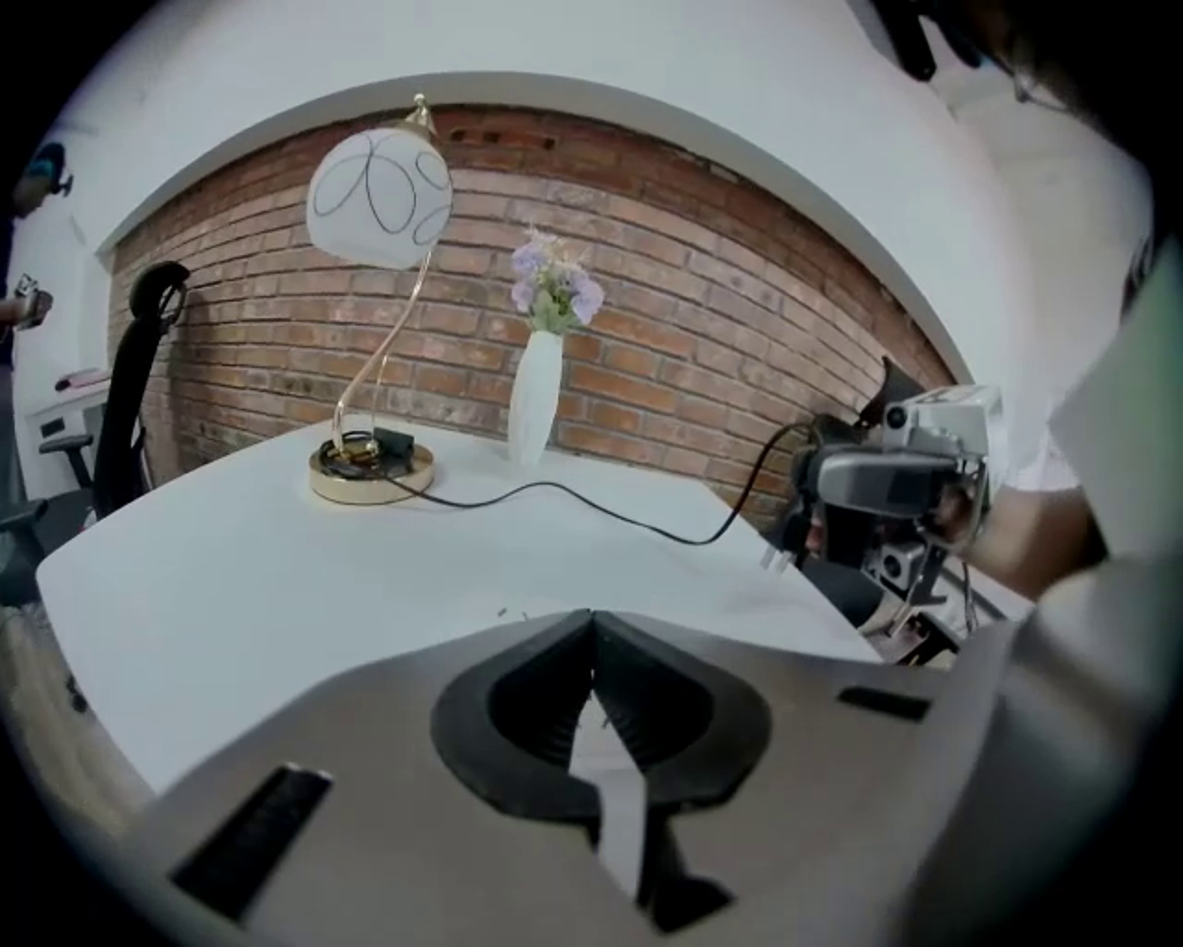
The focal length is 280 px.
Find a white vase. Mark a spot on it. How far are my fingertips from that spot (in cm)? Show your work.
Where the fingertips would meet: at (612, 602), depth: about 11.0 cm
White vase: at (540, 370), depth: about 40.2 cm
Forward = object depth - fingertip depth = 40.2 - 11.0 = 29.2 cm
Right of the fingertips: about -8.7 cm
Down from the fingertips: about -20.8 cm
Straight-line distance = sqrt(forward^2 + right^2 + down^2) = sqrt(29.2^2 + (-8.7)^2 + (-20.8)^2) = 36.9 cm
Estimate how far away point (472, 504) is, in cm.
30.8
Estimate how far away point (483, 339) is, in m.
0.490
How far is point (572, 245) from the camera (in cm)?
44.4
